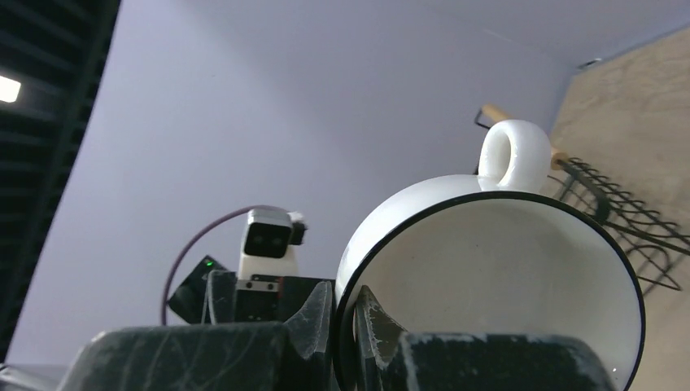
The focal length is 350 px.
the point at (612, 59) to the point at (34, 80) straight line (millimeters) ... 2669
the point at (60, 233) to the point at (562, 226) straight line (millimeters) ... 943
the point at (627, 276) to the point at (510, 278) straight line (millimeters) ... 46
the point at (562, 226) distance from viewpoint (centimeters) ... 13
